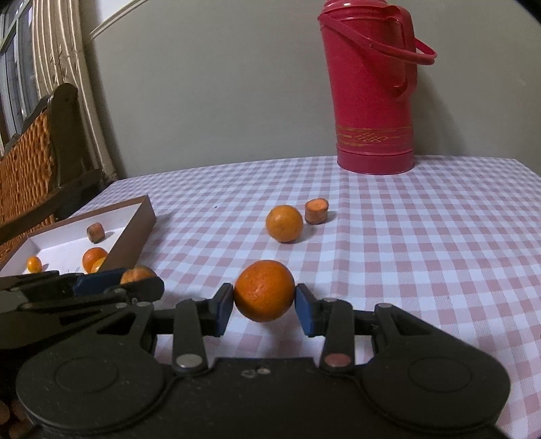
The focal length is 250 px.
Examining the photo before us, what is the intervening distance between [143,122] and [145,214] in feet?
1.462

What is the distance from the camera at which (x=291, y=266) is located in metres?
0.234

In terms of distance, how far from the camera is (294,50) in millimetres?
433

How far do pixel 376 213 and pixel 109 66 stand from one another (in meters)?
0.834

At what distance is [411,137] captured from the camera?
1.192 feet

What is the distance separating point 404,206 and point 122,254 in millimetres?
345

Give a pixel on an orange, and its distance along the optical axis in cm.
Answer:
(264, 291), 13.0 cm

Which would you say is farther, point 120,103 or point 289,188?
point 120,103

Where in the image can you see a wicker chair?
[30,162]

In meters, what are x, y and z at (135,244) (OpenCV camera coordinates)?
(-0.165, 0.020, 0.292)

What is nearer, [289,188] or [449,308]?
[449,308]

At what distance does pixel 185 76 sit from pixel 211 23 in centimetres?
15.6

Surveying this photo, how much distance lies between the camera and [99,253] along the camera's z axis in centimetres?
26.1

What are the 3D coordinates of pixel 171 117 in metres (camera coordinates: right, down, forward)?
(-0.249, -0.300, 0.598)

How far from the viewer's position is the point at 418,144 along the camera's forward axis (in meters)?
0.453

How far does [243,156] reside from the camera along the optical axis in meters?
0.602

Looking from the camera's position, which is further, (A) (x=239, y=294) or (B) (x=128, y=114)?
(B) (x=128, y=114)

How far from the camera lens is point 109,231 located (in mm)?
374

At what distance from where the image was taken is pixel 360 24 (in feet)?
0.858

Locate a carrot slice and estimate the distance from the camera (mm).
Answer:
(317,211), 276 mm
